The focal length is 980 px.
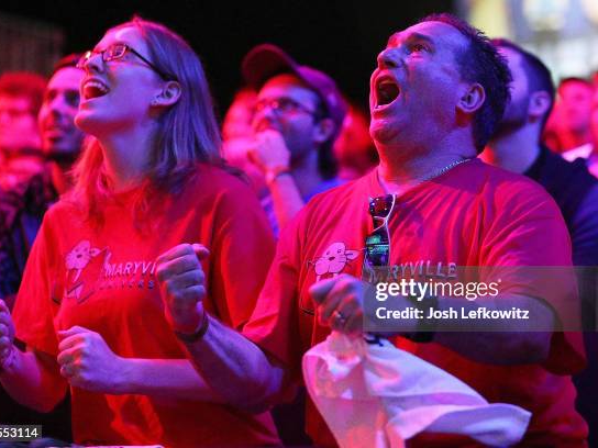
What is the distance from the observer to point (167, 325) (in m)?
2.30

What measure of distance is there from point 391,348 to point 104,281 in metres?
0.99

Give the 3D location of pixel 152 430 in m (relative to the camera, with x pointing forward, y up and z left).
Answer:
(2.28, -0.48, 0.34)

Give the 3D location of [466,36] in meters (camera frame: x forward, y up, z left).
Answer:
(2.18, 0.42, -0.37)

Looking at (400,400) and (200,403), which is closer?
(400,400)

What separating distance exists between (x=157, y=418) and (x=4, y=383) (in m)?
0.43

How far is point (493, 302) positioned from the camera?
5.60ft

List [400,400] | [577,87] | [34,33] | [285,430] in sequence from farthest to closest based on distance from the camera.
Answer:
[34,33], [577,87], [285,430], [400,400]

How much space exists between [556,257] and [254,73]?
2.20 metres

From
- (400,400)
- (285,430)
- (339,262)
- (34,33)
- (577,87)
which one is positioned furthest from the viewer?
(34,33)

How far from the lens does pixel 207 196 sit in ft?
7.88

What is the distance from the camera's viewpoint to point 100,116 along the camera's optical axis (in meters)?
2.52

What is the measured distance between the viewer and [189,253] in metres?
1.78

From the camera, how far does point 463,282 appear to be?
185 centimetres

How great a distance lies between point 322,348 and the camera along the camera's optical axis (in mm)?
1659

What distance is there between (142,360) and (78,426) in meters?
0.34

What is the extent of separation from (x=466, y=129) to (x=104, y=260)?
947 mm

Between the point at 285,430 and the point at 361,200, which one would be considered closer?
the point at 361,200

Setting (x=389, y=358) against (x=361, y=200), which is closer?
(x=389, y=358)

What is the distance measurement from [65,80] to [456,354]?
214 cm

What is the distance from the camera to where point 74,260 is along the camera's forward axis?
2.49 m

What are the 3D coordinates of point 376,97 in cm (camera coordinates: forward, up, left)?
(216, 28, -17)

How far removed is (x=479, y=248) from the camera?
1887 mm
